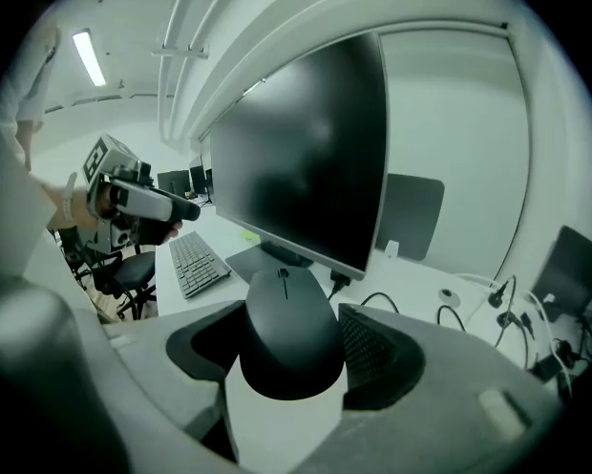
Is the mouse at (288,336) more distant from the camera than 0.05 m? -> Yes.
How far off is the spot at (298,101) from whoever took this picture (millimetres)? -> It's about 163 mm away.
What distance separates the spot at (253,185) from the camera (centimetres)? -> Its depth is about 29.2 cm.
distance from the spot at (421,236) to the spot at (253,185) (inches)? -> Somewhere around 18.2 in.
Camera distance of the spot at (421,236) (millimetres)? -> Approximately 339 mm.
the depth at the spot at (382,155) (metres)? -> 0.126 m from the camera.
